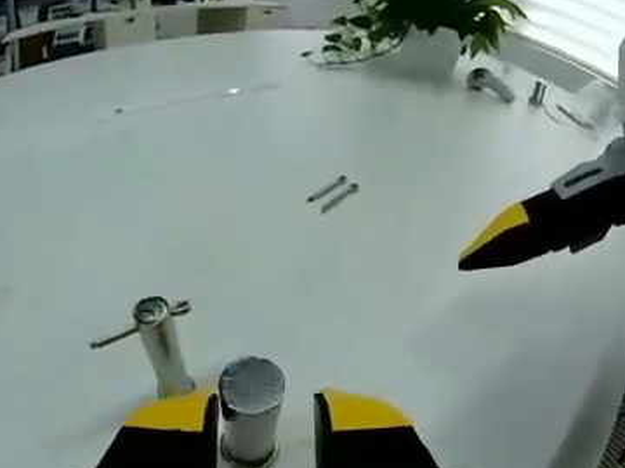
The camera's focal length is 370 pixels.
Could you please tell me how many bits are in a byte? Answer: Eight bits
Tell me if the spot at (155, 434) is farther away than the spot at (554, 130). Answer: no
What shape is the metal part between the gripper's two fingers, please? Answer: It is a cylinder.
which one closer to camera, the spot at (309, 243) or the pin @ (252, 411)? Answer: the pin @ (252, 411)
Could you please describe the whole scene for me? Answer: A gripper with black and yellow fingertips is positioned around an upright metal cylinder on a white table, and another black and yellow gripper tip reaches in from the right. A second metal cylinder with a pin through it stands to the left, and two loose pins lie near the middle of the table. A leafy green plant in a white pot and a few small items sit at the far side, near a window with blinds.
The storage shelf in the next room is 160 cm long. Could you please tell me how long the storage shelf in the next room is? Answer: The storage shelf is 160 cm long.
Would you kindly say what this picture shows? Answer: It shows black and yellow grippers working with small metal cylinders and pins on a white table, with a potted plant in the background.
